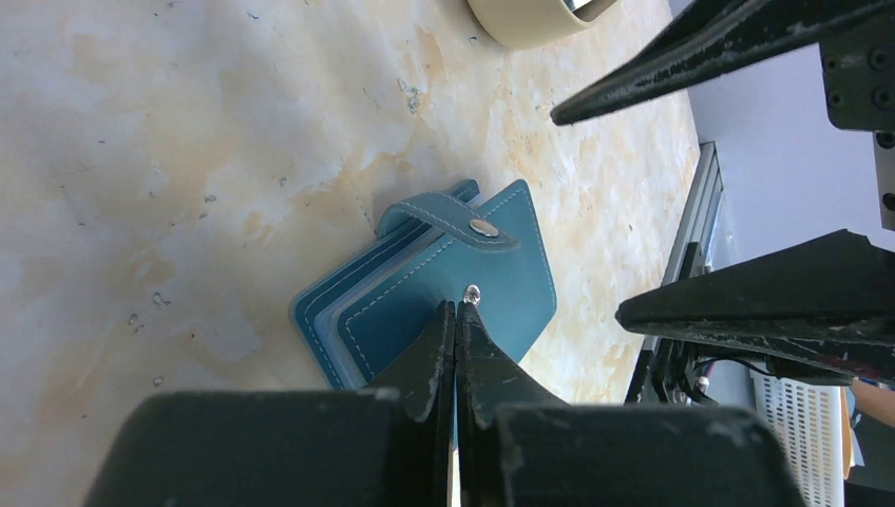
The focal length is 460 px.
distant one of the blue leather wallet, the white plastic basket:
the white plastic basket
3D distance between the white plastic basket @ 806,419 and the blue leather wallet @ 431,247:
81.4 cm
